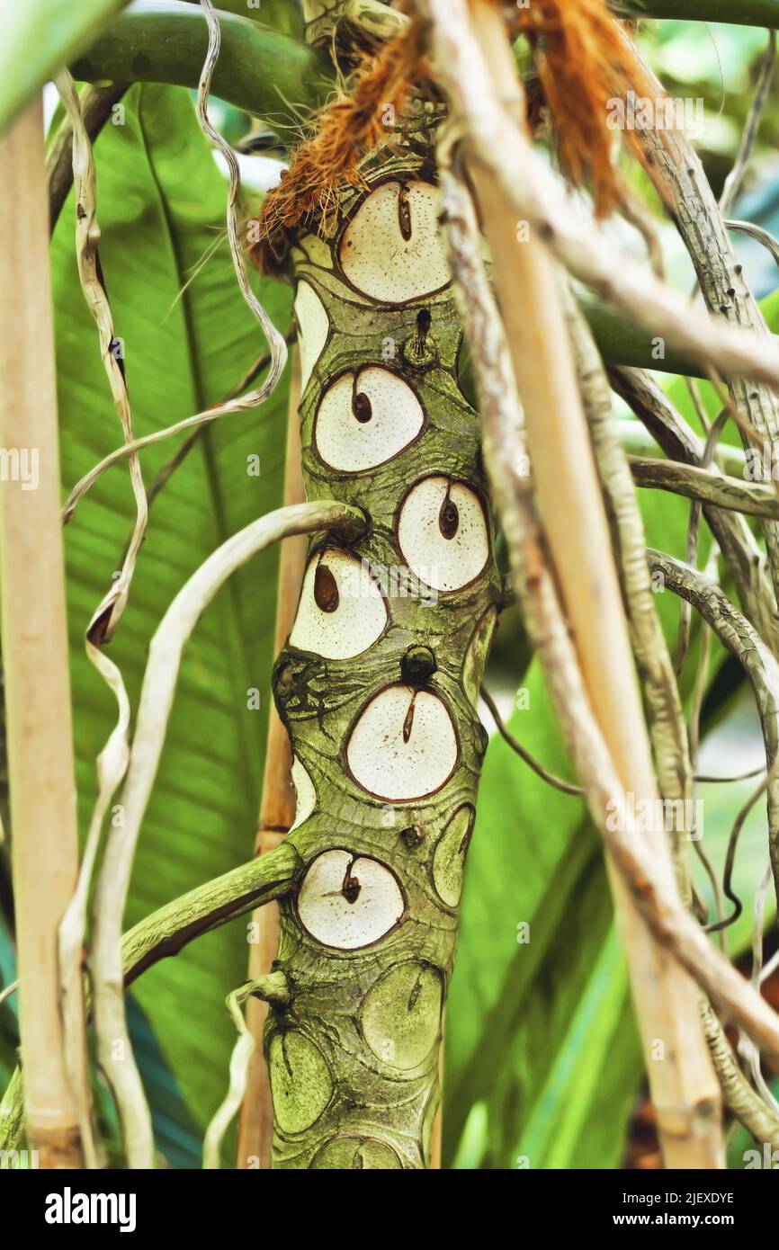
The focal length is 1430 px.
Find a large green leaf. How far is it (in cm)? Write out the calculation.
Location: (188, 522)
Edge pixels: (150, 86), (202, 1121)
Apparent size = √((202 − 150)² + (1121 − 86)²) = 1036 px
True size ≈ 48.7 cm
Distance = focal length × true size / apparent size = 1430 × 48.7 / 1036 = 67.2 cm
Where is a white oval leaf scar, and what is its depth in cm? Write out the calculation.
Location: (395, 244)
Edge pixels: (385, 303), (407, 183)
Apparent size = √((407 − 385)² + (303 − 183)²) = 122 px
True size ≈ 4.2 cm
Distance = focal length × true size / apparent size = 1430 × 4.2 / 122 = 49.2 cm
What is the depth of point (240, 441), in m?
0.682
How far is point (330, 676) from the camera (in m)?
0.474
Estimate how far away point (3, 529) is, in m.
0.354
